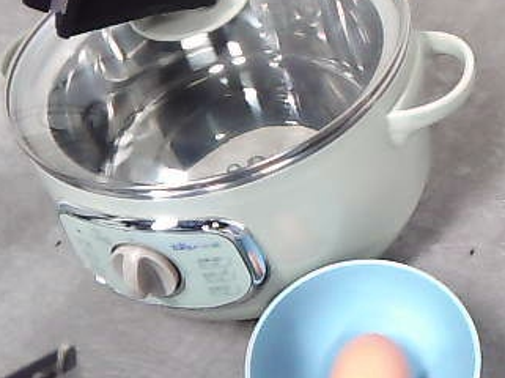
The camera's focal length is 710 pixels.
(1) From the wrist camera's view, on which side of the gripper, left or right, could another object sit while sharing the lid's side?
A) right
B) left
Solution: B) left
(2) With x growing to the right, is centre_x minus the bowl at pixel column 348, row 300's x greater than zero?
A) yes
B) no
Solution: B) no
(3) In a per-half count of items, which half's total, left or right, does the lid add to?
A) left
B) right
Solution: A) left
